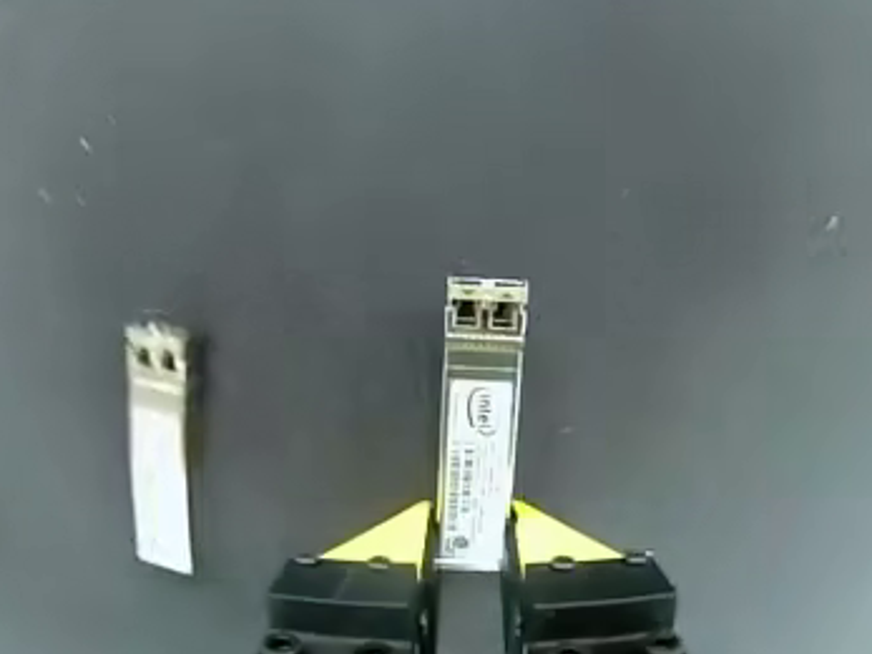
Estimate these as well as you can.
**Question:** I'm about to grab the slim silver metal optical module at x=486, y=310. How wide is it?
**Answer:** That'd be about 1.4 cm.

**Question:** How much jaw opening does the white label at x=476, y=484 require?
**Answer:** I'd put it at 1.3 cm.

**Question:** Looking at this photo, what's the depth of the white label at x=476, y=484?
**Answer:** Its depth is about 10.0 cm.

